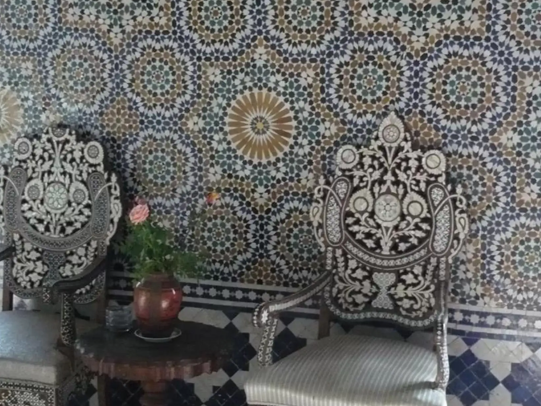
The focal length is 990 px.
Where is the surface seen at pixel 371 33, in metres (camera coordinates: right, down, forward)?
(0.41, -0.69, 3.96)

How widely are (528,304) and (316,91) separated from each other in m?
1.20

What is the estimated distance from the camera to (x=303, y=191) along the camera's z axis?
412 centimetres

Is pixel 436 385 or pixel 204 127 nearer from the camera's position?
pixel 436 385

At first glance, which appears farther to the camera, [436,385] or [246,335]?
[246,335]

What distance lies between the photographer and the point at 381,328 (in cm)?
407

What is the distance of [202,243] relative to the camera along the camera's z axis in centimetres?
428

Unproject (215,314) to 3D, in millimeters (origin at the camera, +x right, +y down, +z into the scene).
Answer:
(-234, 478, 4282)

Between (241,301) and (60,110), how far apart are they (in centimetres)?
116

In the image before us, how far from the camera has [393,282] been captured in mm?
3937

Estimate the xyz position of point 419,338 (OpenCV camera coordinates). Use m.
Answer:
(0.60, 0.55, 4.04)

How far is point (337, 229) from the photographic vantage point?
3983 millimetres

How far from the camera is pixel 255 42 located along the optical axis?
4095mm

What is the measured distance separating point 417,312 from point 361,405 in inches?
27.0

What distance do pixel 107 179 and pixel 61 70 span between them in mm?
560

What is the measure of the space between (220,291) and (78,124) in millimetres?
968

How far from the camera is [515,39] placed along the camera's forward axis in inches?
151

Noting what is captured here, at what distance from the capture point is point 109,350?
3556 millimetres

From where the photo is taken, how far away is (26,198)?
169 inches

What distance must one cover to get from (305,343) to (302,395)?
76 centimetres
